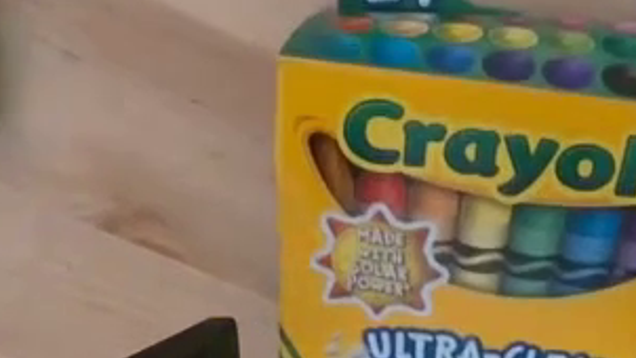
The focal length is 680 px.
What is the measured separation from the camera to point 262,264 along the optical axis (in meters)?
0.135

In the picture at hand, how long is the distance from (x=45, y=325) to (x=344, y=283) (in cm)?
9.1

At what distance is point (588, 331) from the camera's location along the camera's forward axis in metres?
0.090

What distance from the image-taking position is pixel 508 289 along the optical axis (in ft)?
0.299

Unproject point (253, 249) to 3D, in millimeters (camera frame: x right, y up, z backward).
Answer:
(-12, -14, -134)

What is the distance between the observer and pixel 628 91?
0.080 meters

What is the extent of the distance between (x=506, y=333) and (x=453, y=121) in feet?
0.105

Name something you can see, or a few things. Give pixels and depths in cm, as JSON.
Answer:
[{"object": "yellow-green crayon box", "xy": [533, 266], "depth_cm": 8.9}]

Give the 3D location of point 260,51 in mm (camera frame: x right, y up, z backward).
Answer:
(-9, 21, -117)

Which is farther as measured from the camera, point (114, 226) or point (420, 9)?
point (114, 226)

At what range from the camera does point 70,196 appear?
0.142 m

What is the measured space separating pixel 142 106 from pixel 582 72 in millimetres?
79

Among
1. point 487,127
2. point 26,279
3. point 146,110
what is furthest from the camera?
point 26,279

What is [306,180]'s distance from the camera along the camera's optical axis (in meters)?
0.094

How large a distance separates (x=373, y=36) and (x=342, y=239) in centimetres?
2.8

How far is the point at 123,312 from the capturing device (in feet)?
0.497

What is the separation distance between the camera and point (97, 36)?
0.126 meters

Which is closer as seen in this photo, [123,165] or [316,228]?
[316,228]
